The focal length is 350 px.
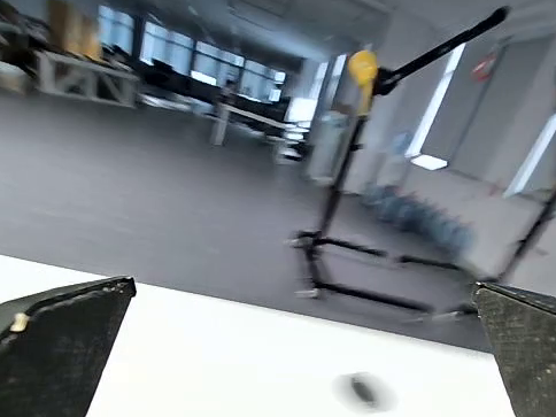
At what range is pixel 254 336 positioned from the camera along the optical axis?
41.3 centimetres

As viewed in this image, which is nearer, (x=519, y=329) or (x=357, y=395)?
(x=519, y=329)

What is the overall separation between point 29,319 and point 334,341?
1.402 ft

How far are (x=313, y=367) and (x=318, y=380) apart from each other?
0.021 metres

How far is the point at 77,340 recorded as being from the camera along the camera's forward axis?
0.075 m

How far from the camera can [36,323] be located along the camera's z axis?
0.211ft

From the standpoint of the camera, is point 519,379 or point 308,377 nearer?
point 519,379

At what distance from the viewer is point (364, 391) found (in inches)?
14.41

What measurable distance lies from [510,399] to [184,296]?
16.83 inches

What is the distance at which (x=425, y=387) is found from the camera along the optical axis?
40.0 cm

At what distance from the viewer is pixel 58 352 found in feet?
0.227

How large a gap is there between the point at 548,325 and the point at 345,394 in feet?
1.133

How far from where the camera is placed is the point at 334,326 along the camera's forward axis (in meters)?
0.477

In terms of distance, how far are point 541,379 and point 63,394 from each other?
0.095 m

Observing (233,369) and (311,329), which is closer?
(233,369)

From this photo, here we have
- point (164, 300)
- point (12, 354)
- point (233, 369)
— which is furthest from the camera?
point (164, 300)

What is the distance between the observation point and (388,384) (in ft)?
1.272

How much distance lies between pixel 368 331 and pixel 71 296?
1.574 ft

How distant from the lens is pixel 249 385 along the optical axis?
0.335m

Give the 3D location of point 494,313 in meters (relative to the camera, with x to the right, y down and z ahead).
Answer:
(0.054, 0.026, 0.080)

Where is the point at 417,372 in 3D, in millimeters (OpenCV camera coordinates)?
(186, 218, 425)

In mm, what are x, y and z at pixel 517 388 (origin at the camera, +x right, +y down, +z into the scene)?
(52, 39, 67)

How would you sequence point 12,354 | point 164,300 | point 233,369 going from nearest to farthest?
point 12,354, point 233,369, point 164,300
